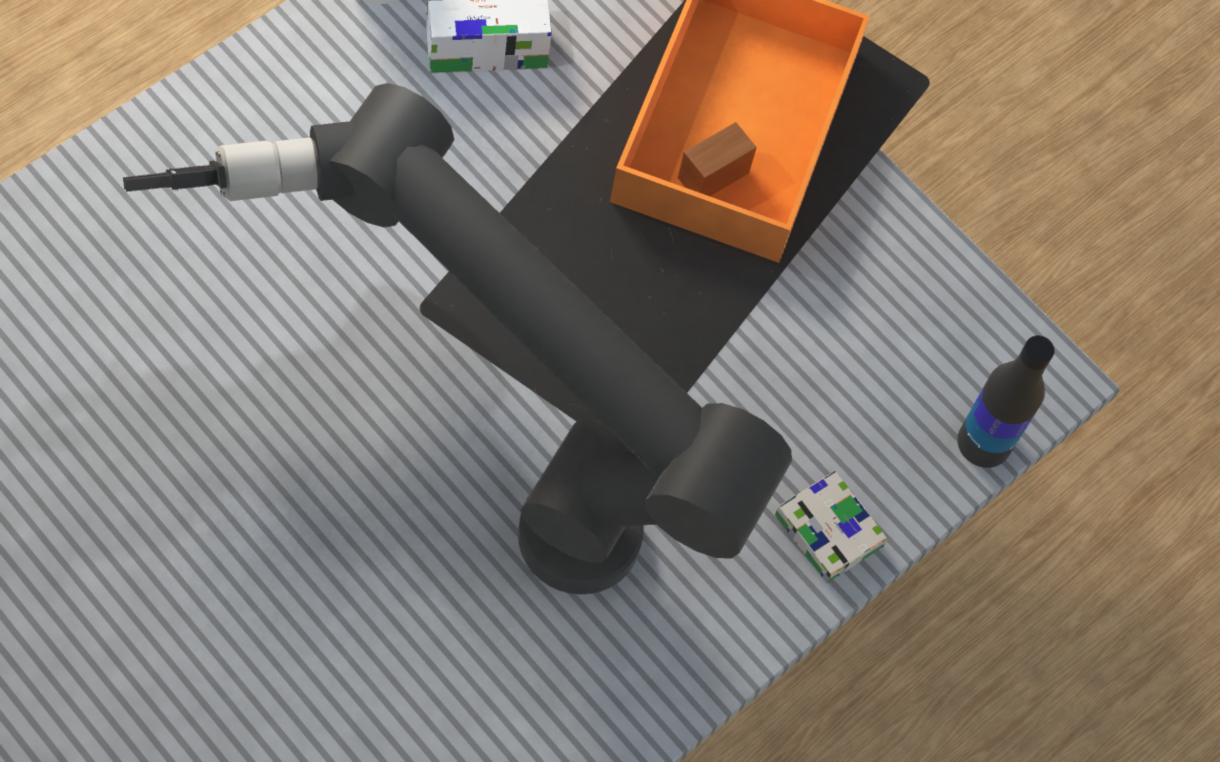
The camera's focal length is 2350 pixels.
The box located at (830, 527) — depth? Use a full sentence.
The estimated depth of the box located at (830, 527) from the camera is 2.45 metres.

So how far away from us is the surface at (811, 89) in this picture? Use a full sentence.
Relative to the camera, the surface at (811, 89) sits at a depth of 2.70 metres.

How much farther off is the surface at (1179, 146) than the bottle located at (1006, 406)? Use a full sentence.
The surface at (1179, 146) is farther from the camera than the bottle located at (1006, 406) by 1.14 metres.

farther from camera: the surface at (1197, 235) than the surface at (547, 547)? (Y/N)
Y

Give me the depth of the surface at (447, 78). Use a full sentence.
In this image, the depth of the surface at (447, 78) is roughly 2.67 metres.

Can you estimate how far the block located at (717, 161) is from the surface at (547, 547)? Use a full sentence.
The 3D distance between the surface at (547, 547) and the block located at (717, 161) comes to 0.49 metres.

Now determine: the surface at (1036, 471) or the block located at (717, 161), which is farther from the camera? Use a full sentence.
Of the pair the surface at (1036, 471) and the block located at (717, 161), the one farther out is the surface at (1036, 471).

